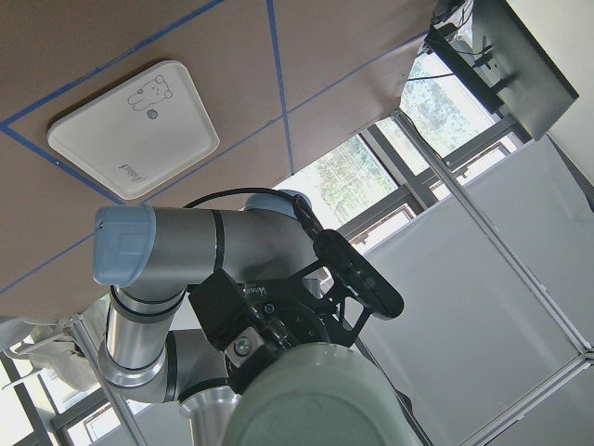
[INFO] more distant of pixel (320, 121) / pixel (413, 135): pixel (413, 135)
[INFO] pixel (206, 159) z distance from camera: 94.1 centimeters
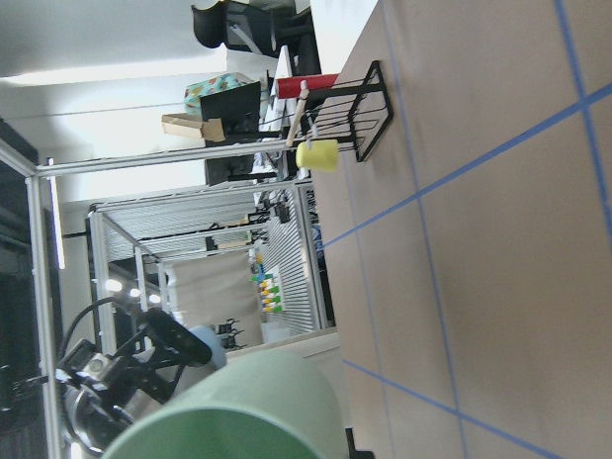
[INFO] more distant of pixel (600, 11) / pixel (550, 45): pixel (550, 45)
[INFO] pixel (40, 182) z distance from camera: 155.9 centimeters
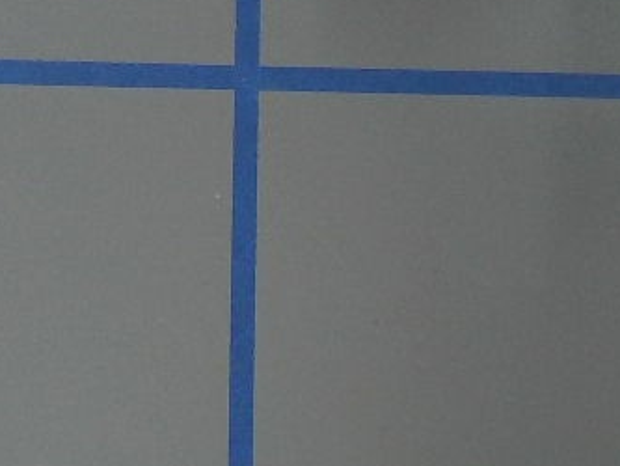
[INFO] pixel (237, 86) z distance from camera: 36.0 centimeters
